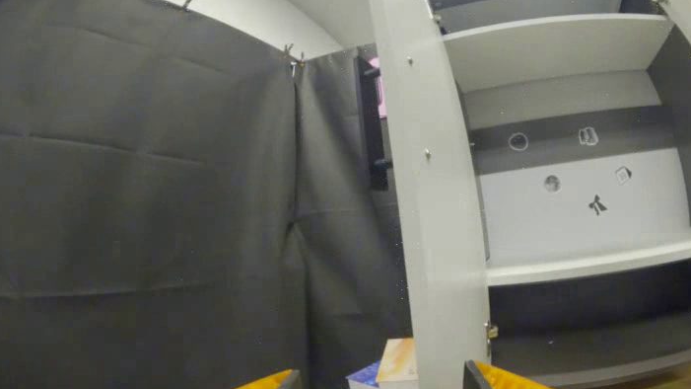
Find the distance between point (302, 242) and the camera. ~46.4 inches.
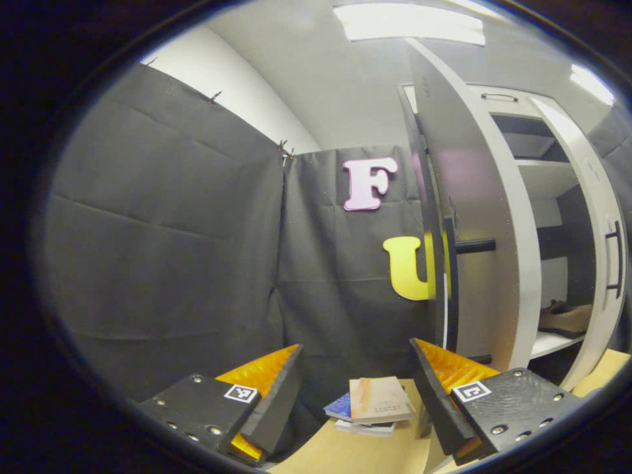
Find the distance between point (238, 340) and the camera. ~29.1 inches.
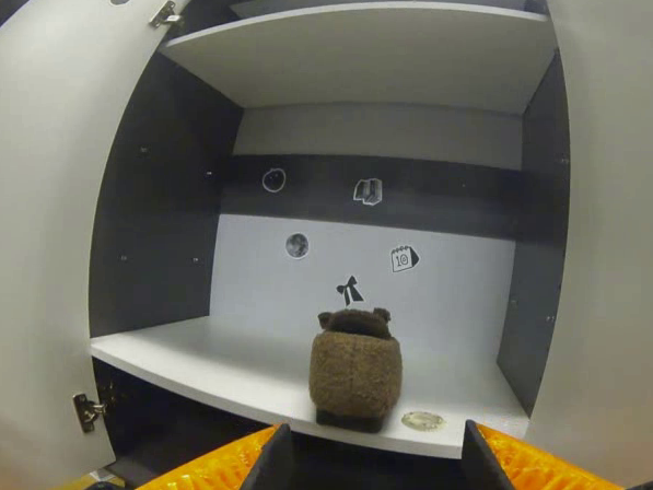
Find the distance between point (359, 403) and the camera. ~8.4 inches.
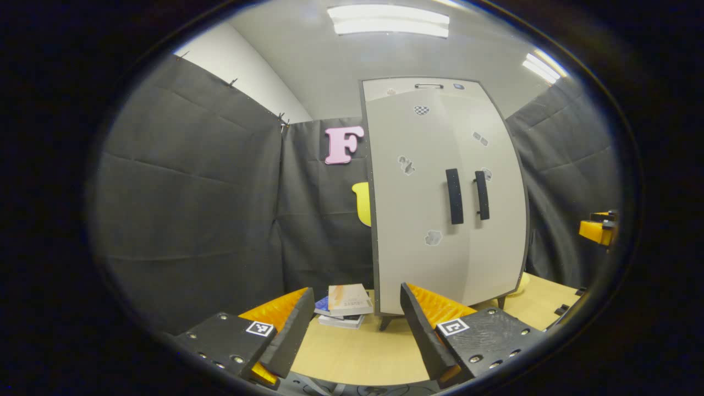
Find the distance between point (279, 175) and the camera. ~47.7 inches.
